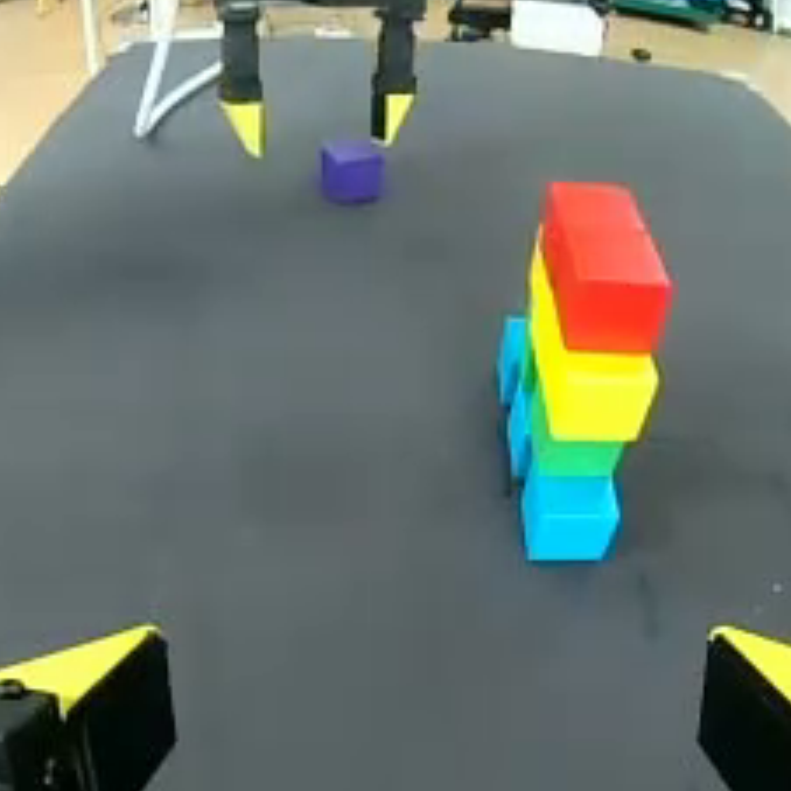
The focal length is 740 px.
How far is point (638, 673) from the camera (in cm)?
25.1
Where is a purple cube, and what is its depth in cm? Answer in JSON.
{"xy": [351, 162], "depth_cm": 44.2}
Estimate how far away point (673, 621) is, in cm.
26.9
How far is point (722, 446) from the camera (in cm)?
34.0
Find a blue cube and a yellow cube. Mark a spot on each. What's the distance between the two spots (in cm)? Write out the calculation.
Blue cube: pixel (568, 512), depth ≈ 26.9 cm
Yellow cube: pixel (600, 397), depth ≈ 24.0 cm
Gap across the image ≈ 4.4 cm
Depth gap = 26.9 - 24.0 = 2.9 cm
Distance = √(gap across the image² + depth gap²) = √(4.4² + 2.9²) = 5.3 cm
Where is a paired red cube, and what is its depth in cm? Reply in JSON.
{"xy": [600, 257], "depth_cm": 23.3}
